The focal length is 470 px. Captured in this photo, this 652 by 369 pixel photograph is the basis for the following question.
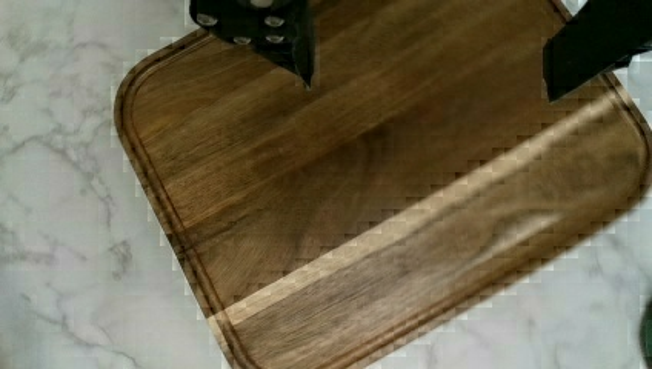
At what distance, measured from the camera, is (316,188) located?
39.2cm

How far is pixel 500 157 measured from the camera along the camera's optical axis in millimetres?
393

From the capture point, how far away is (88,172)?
0.410 meters

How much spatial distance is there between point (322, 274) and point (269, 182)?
8.7cm

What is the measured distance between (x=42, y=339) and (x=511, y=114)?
0.430 m

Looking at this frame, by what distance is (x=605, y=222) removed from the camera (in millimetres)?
390

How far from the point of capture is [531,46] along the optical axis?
0.409 m

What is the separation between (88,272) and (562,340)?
392 mm

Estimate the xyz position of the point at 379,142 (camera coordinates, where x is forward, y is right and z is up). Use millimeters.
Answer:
(397, 39, 32)

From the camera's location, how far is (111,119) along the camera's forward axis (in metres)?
0.417

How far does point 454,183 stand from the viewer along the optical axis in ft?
1.280

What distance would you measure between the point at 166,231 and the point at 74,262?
85mm

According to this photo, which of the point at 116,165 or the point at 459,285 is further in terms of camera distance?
the point at 116,165

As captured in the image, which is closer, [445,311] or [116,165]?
[445,311]

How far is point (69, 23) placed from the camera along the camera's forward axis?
0.431 metres

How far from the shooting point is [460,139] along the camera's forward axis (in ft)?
1.300

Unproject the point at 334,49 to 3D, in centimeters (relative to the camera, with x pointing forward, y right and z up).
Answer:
(41.1, 0.1, 11.3)

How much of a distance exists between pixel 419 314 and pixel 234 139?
209 millimetres

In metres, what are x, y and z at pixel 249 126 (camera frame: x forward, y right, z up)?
(0.403, -0.071, 0.045)

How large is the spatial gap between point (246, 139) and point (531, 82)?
9.68 inches
